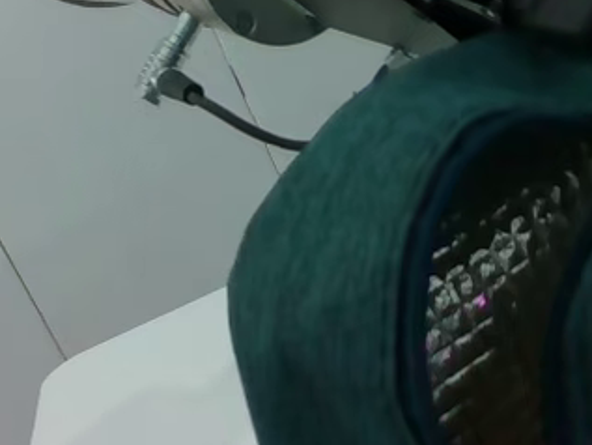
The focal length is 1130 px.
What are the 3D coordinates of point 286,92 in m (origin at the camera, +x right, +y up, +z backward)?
(-0.012, 0.162, -1.407)

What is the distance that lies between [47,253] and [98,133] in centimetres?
18.8

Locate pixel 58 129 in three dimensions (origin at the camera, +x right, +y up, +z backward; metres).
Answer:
(-0.301, 0.118, -1.435)

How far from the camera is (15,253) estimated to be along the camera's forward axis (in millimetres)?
1506

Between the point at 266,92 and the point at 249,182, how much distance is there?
13.5 centimetres

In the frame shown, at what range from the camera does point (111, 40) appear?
1.380 meters

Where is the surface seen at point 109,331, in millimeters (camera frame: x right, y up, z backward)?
(-259, -152, -1568)

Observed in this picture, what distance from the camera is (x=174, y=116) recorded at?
143.4 centimetres

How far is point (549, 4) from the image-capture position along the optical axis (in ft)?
0.706

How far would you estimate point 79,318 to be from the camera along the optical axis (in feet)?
5.123

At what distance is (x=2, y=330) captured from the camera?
5.109 feet

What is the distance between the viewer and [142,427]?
58.0cm

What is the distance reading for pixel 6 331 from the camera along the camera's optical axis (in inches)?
61.39

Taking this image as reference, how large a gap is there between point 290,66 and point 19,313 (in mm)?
512

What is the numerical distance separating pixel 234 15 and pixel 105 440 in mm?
308

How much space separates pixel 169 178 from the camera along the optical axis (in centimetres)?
147.6
